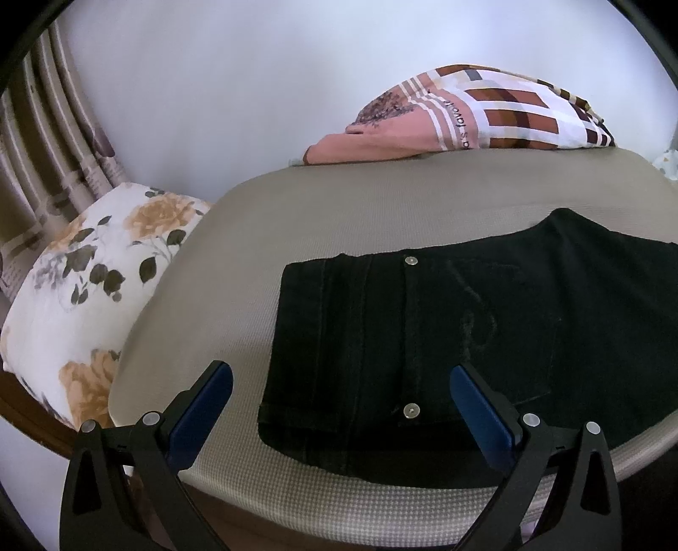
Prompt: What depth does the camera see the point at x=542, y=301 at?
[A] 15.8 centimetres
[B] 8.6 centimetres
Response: [A]

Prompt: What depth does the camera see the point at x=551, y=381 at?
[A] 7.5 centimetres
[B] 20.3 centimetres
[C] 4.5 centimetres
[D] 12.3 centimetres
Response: [D]

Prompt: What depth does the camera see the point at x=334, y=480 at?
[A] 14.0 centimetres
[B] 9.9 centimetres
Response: [A]

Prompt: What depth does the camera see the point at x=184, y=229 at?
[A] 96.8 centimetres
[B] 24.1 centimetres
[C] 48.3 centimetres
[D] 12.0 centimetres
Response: [C]

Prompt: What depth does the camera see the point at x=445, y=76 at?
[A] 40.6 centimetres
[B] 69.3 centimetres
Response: [A]

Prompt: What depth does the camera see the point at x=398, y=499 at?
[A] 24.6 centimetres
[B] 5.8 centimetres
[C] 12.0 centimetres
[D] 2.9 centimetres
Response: [C]

